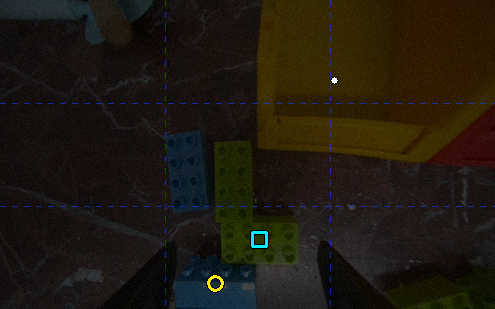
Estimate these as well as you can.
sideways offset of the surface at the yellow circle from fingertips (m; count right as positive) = -0.023
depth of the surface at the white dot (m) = 0.158
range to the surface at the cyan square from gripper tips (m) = 0.053
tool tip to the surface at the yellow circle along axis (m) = 0.017
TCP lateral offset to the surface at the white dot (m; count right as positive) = 0.082
